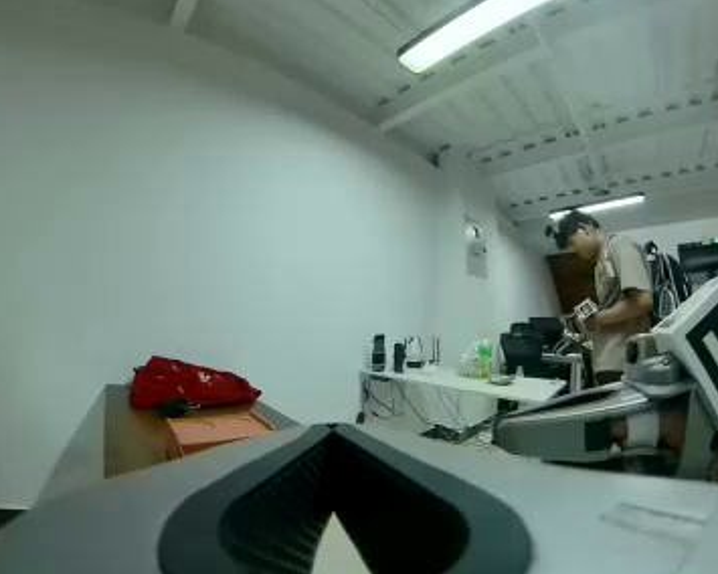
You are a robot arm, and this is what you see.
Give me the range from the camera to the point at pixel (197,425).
Its depth is about 2.1 ft.
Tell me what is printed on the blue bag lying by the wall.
The bag is red, with a small white logo.
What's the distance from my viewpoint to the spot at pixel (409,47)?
That's 4.6 ft.
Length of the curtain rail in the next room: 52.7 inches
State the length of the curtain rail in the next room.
The curtain rail in the next room is 52.7 inches long.
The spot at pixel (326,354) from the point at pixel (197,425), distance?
They're about 4.0 ft apart.
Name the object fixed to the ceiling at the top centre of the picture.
A long, lit ceiling light.
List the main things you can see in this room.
A person, a red bag on an orange-brown box, a white desk with devices on it, an office chair, ceiling lights and part of a grey robot arm are in view.
